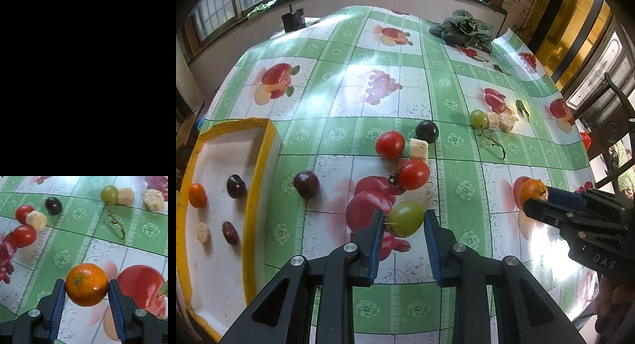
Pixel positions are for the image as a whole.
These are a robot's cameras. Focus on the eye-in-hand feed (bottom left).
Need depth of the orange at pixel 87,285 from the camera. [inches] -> Around 4.3 inches.
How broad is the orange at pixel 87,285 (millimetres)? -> Around 33 millimetres.
